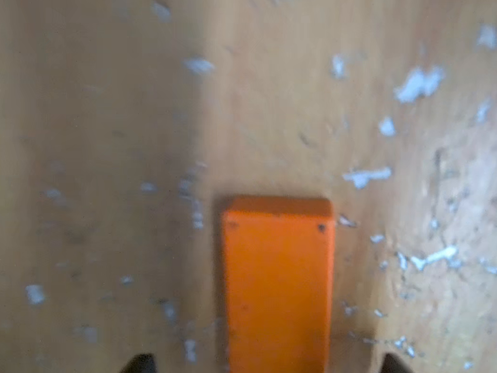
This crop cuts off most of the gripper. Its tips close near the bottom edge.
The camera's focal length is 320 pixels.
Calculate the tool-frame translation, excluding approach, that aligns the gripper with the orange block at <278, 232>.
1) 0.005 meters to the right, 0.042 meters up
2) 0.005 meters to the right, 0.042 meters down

1

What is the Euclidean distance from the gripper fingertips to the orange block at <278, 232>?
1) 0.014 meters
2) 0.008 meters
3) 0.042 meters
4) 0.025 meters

3

